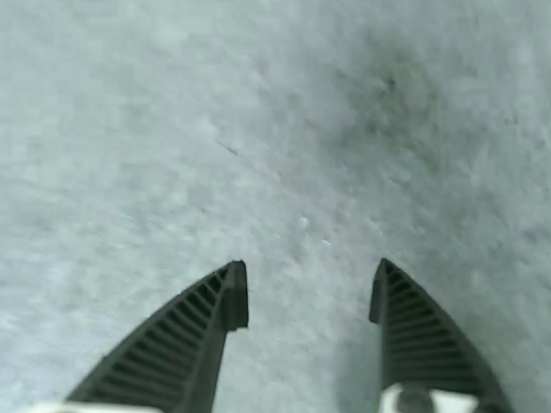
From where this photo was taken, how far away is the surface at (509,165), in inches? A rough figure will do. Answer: approx. 9 inches
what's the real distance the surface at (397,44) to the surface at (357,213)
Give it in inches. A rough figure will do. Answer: approx. 4 inches
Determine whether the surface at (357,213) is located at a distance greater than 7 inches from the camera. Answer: yep
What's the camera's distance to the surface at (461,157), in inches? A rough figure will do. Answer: approx. 10 inches
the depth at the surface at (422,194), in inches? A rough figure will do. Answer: approx. 10 inches
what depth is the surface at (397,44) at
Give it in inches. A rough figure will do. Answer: approx. 10 inches
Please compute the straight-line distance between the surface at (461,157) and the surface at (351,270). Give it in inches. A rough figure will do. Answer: approx. 3 inches
